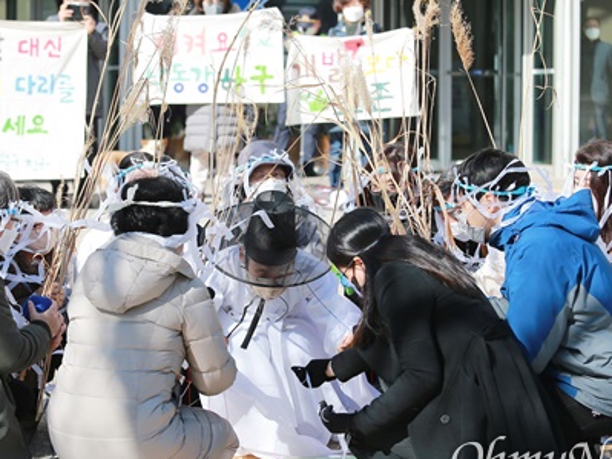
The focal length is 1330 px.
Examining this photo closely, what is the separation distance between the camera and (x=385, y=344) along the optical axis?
13.2 ft

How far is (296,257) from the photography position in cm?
471

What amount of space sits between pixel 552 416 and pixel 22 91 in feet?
18.1

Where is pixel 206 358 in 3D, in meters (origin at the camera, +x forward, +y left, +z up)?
(3.87, 0.29, -0.37)

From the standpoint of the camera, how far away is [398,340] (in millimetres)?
3798

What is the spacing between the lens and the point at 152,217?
12.7ft

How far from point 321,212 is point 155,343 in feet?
10.9

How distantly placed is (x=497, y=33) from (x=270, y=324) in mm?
9078

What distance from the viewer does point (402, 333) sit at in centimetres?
379

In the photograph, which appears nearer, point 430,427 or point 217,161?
point 430,427

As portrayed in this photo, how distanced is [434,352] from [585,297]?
54 centimetres

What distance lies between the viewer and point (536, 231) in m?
4.08

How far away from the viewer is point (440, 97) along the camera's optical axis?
44.1 feet

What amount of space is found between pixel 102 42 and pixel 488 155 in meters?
4.92

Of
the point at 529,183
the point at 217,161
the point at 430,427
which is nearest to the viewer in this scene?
the point at 430,427

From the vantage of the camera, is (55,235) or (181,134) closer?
(55,235)

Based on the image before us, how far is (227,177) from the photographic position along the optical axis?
583 centimetres

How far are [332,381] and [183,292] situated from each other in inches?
39.6

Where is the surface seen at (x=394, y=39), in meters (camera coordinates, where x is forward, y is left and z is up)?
(9.55, -0.64, 1.36)

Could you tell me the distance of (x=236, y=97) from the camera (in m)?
6.12

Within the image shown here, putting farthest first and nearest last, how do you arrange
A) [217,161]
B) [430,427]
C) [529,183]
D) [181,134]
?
[181,134] → [217,161] → [529,183] → [430,427]

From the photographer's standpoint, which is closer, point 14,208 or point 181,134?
point 14,208

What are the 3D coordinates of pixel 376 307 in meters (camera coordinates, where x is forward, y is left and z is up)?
(3.87, -0.20, -0.23)
